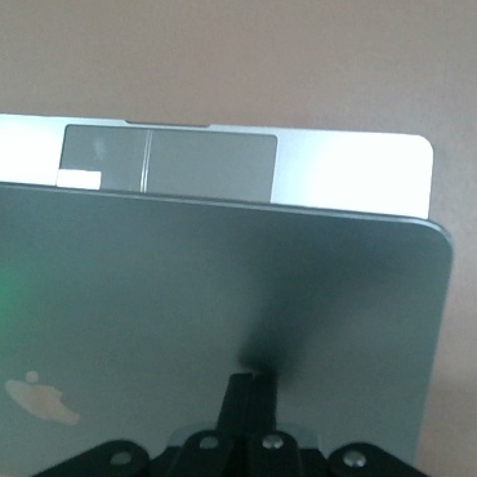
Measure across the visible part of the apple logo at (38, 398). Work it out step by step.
Actual span ≈ 2.9 cm
Edge pixels: (14, 379), (73, 424)
Span in pixels = √((73 − 14)² + (424 − 379)²) = 74 px
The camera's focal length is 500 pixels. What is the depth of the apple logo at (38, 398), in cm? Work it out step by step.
Distance = focal length × actual span ÷ span in pixels = 500 × 2.9 ÷ 74 = 19.6 cm
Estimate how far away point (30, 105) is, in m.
0.323
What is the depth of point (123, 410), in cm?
18.0
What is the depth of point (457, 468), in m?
0.244
